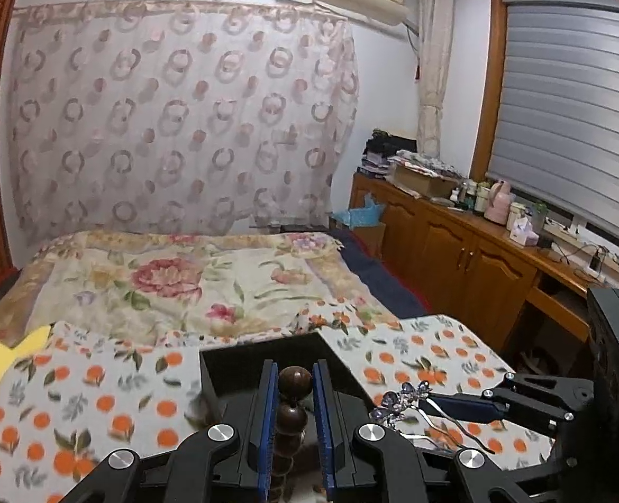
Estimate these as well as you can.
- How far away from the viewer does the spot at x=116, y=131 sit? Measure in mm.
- 1612mm.
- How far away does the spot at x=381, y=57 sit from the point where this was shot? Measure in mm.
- 2085mm.
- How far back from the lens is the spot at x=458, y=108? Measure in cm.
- 193.5cm.
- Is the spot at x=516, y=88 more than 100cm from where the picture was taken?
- Yep.
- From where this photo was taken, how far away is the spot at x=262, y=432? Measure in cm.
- 7.7cm.
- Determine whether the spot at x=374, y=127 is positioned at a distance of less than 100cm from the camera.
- Nope.
